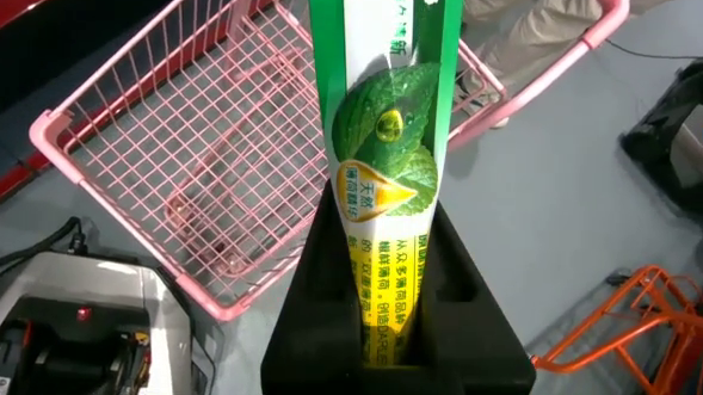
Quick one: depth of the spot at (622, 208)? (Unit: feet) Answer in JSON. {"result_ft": 5.0}
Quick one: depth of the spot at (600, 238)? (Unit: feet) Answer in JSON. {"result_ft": 4.9}
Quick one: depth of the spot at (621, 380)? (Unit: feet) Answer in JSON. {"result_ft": 4.6}
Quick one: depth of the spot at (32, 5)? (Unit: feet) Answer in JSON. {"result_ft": 2.2}
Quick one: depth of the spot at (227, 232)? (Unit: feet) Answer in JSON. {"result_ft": 3.7}
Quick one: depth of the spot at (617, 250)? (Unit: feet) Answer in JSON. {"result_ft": 4.9}
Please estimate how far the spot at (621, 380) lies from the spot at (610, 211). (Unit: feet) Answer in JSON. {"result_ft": 2.0}
